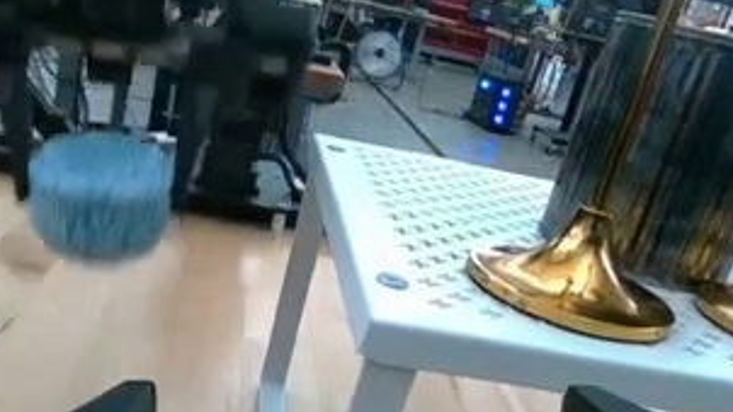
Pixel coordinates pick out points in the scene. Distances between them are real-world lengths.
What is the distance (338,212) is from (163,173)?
0.286ft

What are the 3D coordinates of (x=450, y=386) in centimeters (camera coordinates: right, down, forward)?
(5.4, 11.9, 51.7)

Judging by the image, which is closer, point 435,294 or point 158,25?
point 435,294

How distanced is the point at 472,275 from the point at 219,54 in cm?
17.7

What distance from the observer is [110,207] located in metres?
0.310

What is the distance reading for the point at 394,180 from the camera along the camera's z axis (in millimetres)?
361

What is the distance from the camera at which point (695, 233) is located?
275mm

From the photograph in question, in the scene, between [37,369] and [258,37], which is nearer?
[258,37]

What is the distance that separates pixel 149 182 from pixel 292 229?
426 millimetres

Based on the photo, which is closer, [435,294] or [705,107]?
[435,294]

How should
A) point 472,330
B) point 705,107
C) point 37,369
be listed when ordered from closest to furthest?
1. point 472,330
2. point 705,107
3. point 37,369

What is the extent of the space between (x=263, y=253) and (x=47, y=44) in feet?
1.115

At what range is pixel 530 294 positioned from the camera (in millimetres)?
236

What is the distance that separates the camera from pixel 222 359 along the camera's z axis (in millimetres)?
473

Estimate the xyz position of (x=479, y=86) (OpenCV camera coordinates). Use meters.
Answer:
(0.535, -0.574, 3.971)

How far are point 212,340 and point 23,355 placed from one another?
119mm

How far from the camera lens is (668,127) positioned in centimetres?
26.7

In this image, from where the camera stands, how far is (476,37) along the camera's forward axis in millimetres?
3935

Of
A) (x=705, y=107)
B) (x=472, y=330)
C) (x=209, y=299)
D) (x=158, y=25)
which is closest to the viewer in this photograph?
(x=472, y=330)

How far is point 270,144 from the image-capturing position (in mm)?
746

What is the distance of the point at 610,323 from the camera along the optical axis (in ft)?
0.758

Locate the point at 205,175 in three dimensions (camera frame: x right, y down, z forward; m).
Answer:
(-0.153, -0.028, 0.738)

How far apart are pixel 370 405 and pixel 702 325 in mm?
121
